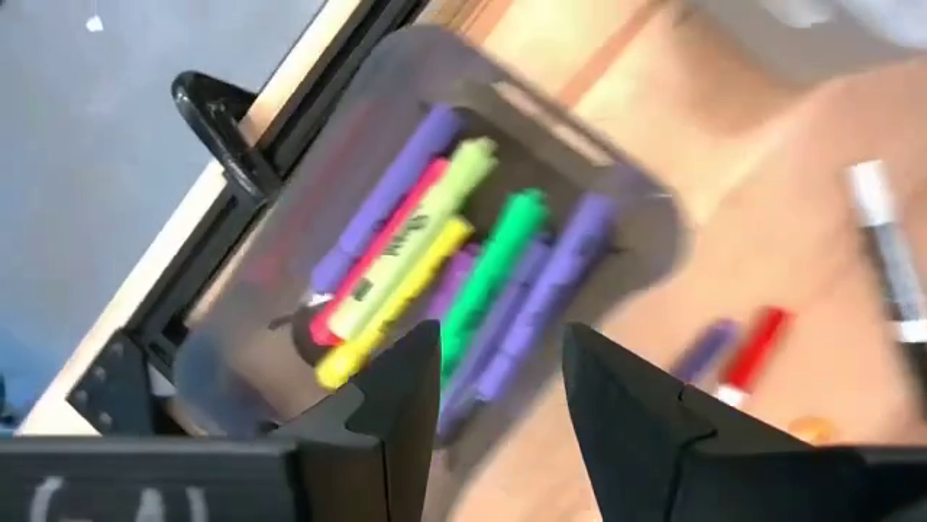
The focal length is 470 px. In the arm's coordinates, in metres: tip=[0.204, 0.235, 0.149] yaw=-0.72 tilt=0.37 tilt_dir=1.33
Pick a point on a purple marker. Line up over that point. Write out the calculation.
Purple marker: pixel (439, 128)
Spot straight below the gripper: (533, 301)
Gap right in the picture ≈ -0.046 m
Gap up in the picture ≈ 0.085 m
Picture right, in the arm's axes = (cos(yaw), sin(yaw)) = (cos(-0.72), sin(-0.72)) = (0.752, -0.659)
Picture up, in the arm's axes = (-sin(yaw), cos(yaw)) = (0.659, 0.752)
Move = gap right × picture right + gap up × picture up = -0.046 × (0.752, -0.659) + 0.085 × (0.659, 0.752) = (0.021, 0.094) m
New position = tip + move = (0.204, 0.235) + (0.021, 0.094) = (0.225, 0.329) m
Length of the move = √(0.021² + 0.094²) = 0.096 m
Already lined up (within 0.02 m)? 0.096 ≥ 0.02, so no
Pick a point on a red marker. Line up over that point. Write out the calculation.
Red marker: pixel (739, 376)
Spot straight below the gripper: (533, 301)
Gap right in the picture ≈ 0.102 m
Gap up in the picture ≈ -0.039 m
Picture right, in the arm's axes = (cos(yaw), sin(yaw)) = (cos(-0.72), sin(-0.72)) = (0.752, -0.659)
Picture up, in the arm's axes = (-sin(yaw), cos(yaw)) = (0.659, 0.752)
Move = gap right × picture right + gap up × picture up = 0.102 × (0.752, -0.659) + (-0.039) × (0.659, 0.752) = (0.051, -0.097) m
New position = tip + move = (0.204, 0.235) + (0.051, -0.097) = (0.255, 0.138) m
Length of the move = √(0.051² + (-0.097)²) = 0.110 m
Already lined up (within 0.02 m)? 0.110 ≥ 0.02, so no
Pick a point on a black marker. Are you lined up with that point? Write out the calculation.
Black marker: pixel (887, 245)
Spot straight below the gripper: (533, 301)
Gap right in the picture ≈ 0.165 m
Gap up in the picture ≈ 0.026 m
Picture right, in the arm's axes = (cos(yaw), sin(yaw)) = (cos(-0.72), sin(-0.72)) = (0.752, -0.659)
Picture up, in the arm's axes = (-sin(yaw), cos(yaw)) = (0.659, 0.752)
Move = gap right × picture right + gap up × picture up = 0.165 × (0.752, -0.659) + 0.026 × (0.659, 0.752) = (0.141, -0.089) m
New position = tip + move = (0.204, 0.235) + (0.141, -0.089) = (0.345, 0.146) m
Length of the move = √(0.141² + (-0.089)²) = 0.167 m
Lined up (within 0.02 m)? 0.167 ≥ 0.02, so no
